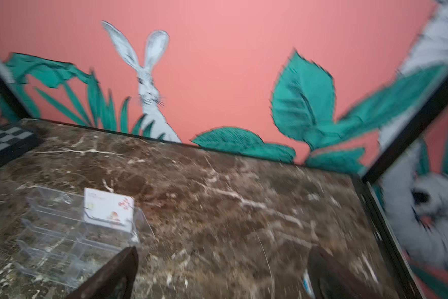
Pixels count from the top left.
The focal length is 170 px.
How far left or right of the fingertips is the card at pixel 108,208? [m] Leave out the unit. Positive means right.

-0.189

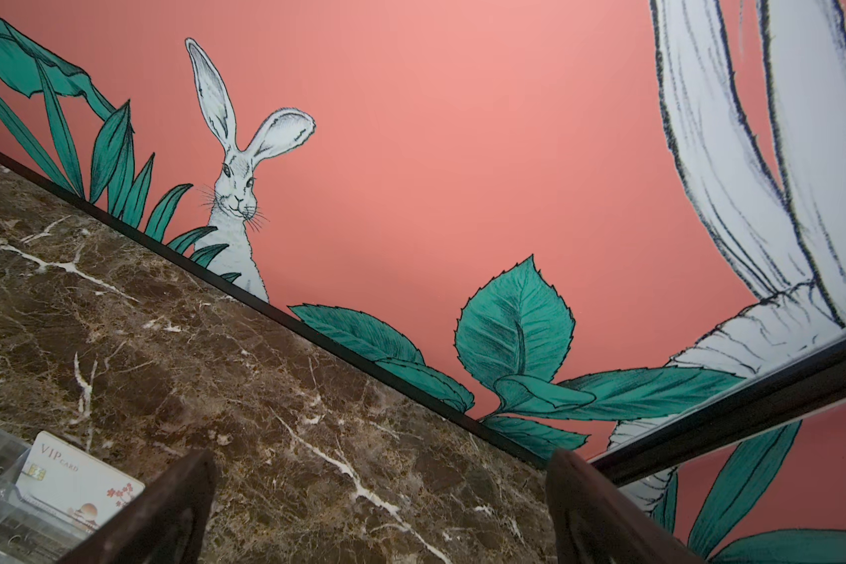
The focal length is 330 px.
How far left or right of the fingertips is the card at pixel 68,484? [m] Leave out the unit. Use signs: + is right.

-0.228

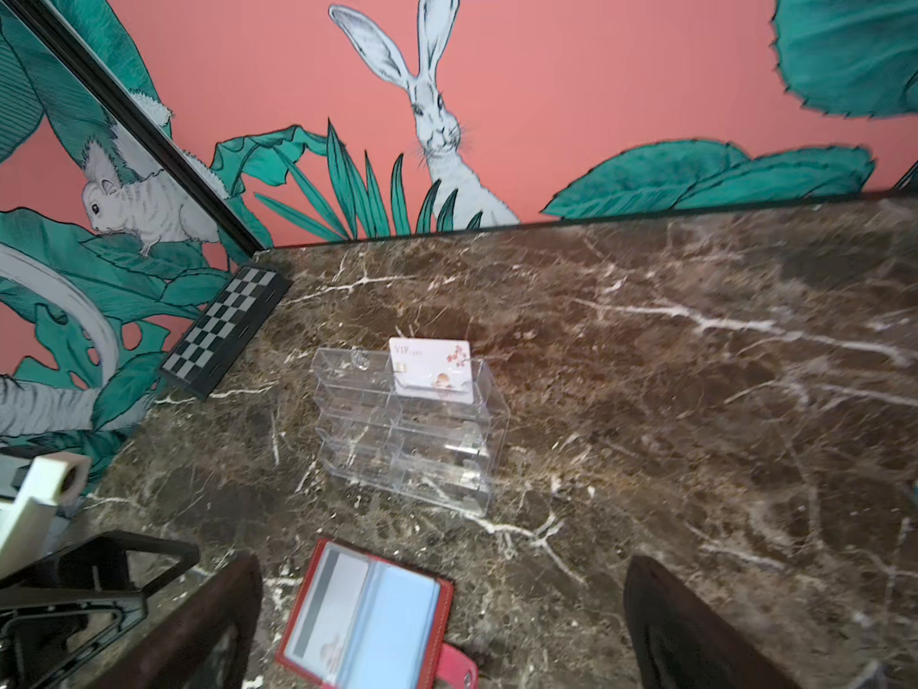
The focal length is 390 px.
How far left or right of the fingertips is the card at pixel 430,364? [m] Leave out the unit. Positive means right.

-0.010

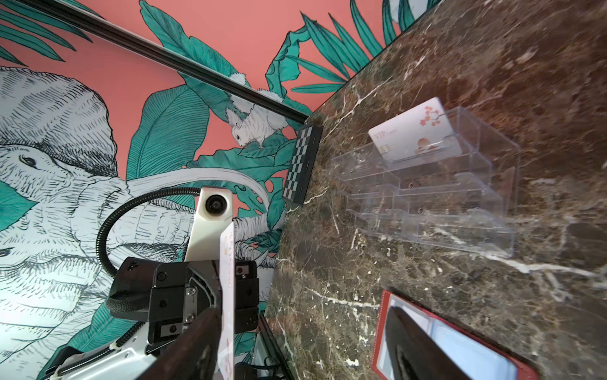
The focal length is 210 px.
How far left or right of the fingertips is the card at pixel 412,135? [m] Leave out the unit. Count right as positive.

0.114

